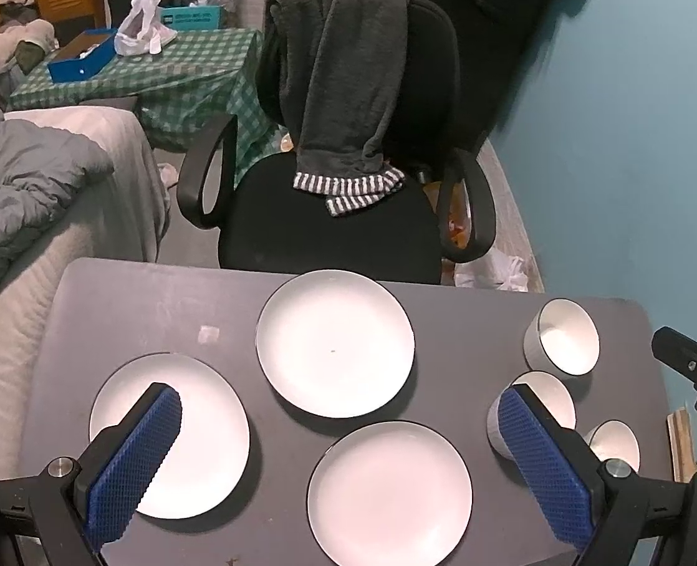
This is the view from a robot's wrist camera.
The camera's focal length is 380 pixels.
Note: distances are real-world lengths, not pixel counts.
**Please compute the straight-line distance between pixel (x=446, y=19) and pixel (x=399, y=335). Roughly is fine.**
669 mm

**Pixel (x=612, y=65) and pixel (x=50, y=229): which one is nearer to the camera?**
pixel (x=612, y=65)

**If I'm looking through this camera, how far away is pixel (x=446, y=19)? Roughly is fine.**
646 mm

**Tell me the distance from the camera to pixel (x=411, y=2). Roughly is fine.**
633 mm

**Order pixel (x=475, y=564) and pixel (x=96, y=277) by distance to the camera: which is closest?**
pixel (x=475, y=564)

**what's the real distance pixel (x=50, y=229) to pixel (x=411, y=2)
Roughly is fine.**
945 mm

